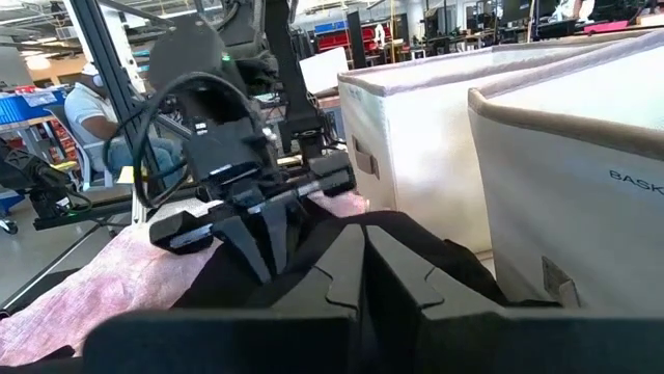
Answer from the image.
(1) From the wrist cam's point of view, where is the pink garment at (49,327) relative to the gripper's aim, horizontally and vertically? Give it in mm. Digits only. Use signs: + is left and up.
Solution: (318, -213)
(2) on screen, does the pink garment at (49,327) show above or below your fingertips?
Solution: below
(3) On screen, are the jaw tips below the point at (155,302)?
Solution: no
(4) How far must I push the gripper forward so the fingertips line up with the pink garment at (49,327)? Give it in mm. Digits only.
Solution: 187
